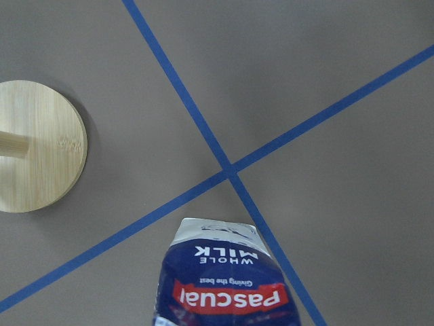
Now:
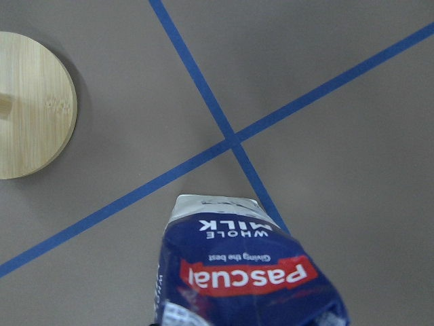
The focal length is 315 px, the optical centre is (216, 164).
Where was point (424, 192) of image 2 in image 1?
[410, 214]
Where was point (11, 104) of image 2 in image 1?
[28, 145]
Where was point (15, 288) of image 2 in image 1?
[31, 312]
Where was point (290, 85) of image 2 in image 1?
[281, 119]
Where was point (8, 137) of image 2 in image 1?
[25, 174]
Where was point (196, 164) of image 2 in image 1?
[197, 194]
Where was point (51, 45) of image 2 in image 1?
[63, 89]
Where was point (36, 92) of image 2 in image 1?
[50, 133]
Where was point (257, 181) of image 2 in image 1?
[253, 208]
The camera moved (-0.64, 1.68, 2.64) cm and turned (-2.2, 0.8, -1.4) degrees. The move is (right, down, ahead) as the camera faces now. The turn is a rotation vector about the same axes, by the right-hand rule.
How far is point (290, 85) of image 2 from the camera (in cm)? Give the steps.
Match in image 1: (281, 119)
Lens distortion: small
Without the rotation = (281, 119) rotated by (2.2, -0.8, 1.4) degrees = (278, 108)
Shift in y = 108 - 85 = 23 px
Pixels from centre = 108 - 164 = -56 px
Depth = (focal length * move down - pixels from centre * move ahead) / shift = (315 * 1.68 - (-56) * 2.64) / 23 = (529.2 - (-147.84)) / 23 = 677.04 / 23 = 29.4 cm
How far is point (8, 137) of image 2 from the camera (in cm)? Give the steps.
Match in image 1: (25, 174)
Lens distortion: small
Without the rotation = (25, 174) rotated by (2.2, -0.8, 1.4) degrees = (19, 157)
Shift in y = 157 - 137 = 20 px
Pixels from centre = 157 - 164 = -7 px
Depth = (focal length * move down - pixels from centre * move ahead) / shift = (315 * 1.68 - (-7) * 2.64) / 20 = (529.2 - (-18.48)) / 20 = 547.68 / 20 = 27.4 cm
